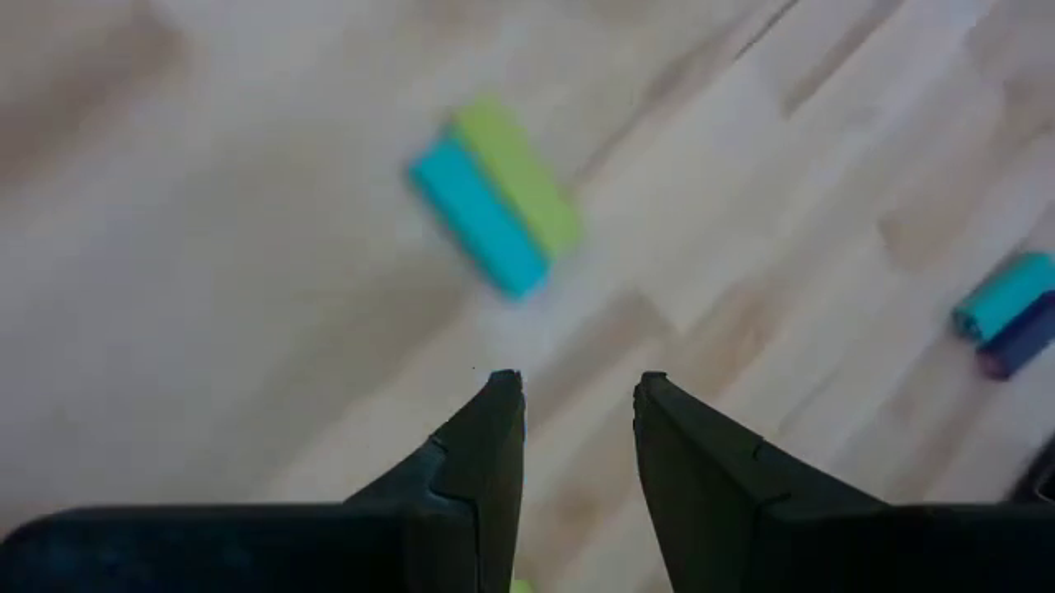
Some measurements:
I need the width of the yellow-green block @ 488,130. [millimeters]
25 millimeters
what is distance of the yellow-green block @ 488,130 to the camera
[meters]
0.229 meters
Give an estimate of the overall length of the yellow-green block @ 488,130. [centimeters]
7.6 centimeters
